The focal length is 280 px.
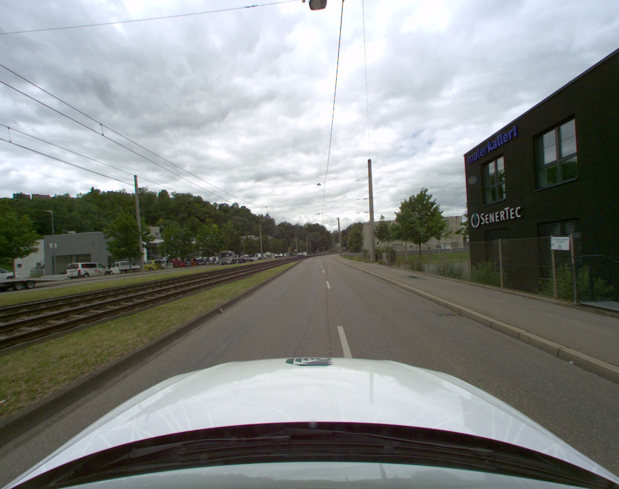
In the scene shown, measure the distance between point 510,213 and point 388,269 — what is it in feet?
25.6

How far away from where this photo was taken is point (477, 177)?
17.0 metres

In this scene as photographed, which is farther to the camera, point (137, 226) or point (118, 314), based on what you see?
point (137, 226)

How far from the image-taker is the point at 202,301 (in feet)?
28.5

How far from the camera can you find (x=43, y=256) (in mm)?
55333

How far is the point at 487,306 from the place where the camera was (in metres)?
7.00

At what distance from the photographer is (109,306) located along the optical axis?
9340 mm

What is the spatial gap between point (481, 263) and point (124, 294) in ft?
50.6

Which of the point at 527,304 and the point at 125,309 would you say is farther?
the point at 125,309

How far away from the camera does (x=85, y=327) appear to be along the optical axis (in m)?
5.91

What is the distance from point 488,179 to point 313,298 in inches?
536

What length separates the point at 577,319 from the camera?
5.58 m

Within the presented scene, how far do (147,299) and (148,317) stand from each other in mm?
5130

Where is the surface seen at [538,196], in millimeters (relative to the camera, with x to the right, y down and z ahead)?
(10025, -2071, 12569)

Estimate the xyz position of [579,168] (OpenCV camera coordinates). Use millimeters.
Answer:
(9817, -2738, 10513)

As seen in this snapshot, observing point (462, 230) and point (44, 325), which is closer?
point (44, 325)

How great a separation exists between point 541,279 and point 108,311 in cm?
1238

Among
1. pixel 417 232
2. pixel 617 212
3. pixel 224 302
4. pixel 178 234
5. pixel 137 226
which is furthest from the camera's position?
pixel 178 234

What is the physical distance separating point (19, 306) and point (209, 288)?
6.58 m

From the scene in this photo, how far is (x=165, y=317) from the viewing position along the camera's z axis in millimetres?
6471

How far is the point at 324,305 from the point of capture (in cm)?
795

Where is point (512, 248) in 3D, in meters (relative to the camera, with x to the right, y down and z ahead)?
(6.01, 0.12, 8.47)

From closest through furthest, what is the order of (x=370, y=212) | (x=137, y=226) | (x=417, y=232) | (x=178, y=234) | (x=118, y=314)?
(x=118, y=314), (x=417, y=232), (x=370, y=212), (x=137, y=226), (x=178, y=234)
